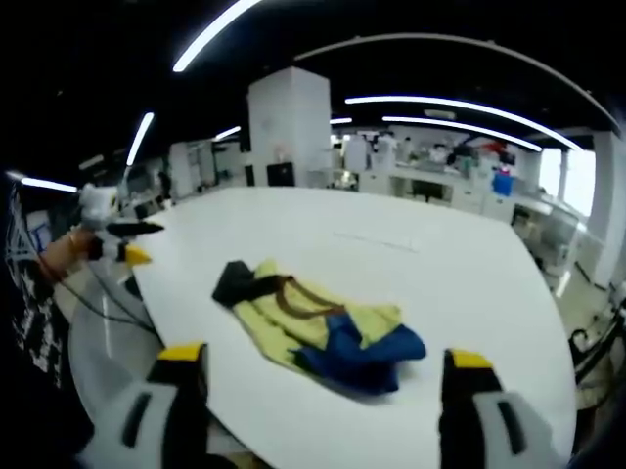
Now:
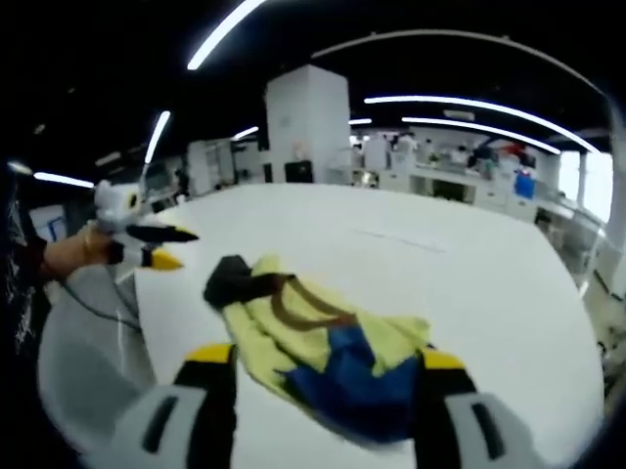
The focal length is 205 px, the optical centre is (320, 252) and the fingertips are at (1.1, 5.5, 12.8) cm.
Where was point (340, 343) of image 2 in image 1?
[335, 326]
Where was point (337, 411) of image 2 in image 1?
[339, 377]
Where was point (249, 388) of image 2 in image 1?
[266, 367]
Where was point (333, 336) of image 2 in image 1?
[329, 322]
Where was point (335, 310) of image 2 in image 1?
[327, 302]
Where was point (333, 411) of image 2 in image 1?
[335, 377]
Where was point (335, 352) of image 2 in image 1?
[332, 333]
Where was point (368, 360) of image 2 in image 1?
[356, 337]
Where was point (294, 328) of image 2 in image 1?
[298, 318]
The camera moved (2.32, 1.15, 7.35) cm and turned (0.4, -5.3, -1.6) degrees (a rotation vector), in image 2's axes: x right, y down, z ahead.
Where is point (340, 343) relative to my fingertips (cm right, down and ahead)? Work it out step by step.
Same point in image 1: (335, 326)
Lens distortion: too large to triangulate
Depth by eye ~ 20.3 cm
Right of the camera ~ 2.2 cm
Down from the camera ~ 9.8 cm
From the fingertips = (right, down, depth) - fingertips = (2.2, 9.8, 20.3) - (1.1, 5.5, 12.8) = (1.1, 4.3, 7.5) cm
Between the fingers? no
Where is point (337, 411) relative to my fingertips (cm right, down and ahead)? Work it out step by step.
Same point in image 1: (339, 377)
Lens distortion: too large to triangulate
Depth by eye ~ 14.3 cm
Right of the camera ~ 1.6 cm
Down from the camera ~ 14.4 cm
From the fingertips = (right, down, depth) - fingertips = (1.6, 14.4, 14.3) - (1.1, 5.5, 12.8) = (0.5, 8.9, 1.5) cm
Between the fingers? no
